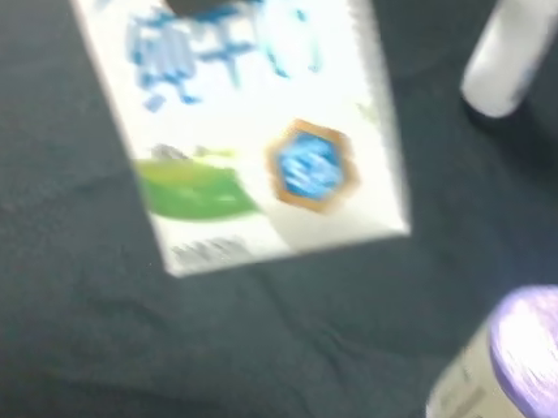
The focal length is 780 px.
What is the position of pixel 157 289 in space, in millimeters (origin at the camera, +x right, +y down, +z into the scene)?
(-69, 46, 446)

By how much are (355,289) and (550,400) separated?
6.39 inches

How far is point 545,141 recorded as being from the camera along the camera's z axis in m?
0.533

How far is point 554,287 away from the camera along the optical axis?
1.557 feet

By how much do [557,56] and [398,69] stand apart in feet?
0.412

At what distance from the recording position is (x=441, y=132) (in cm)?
52.4

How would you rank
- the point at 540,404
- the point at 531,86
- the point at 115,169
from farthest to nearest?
the point at 531,86
the point at 115,169
the point at 540,404

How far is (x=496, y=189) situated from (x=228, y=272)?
7.30 inches

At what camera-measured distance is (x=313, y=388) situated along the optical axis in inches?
16.64

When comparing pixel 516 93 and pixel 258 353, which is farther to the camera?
pixel 516 93

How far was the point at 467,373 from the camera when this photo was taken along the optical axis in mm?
350

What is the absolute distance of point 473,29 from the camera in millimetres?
574

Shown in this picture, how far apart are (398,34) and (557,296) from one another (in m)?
0.280

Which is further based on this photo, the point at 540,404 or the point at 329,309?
the point at 329,309

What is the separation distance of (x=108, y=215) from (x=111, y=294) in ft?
0.172

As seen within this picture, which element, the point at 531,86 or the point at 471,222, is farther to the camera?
the point at 531,86

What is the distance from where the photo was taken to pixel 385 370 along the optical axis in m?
0.433

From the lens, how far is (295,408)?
1.365ft

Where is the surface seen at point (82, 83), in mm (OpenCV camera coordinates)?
(-126, -80, 520)

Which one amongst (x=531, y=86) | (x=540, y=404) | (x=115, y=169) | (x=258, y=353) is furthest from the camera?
(x=531, y=86)

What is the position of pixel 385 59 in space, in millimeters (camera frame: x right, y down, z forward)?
(74, -104, 548)

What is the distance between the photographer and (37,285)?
44.5 centimetres

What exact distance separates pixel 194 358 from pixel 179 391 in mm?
19
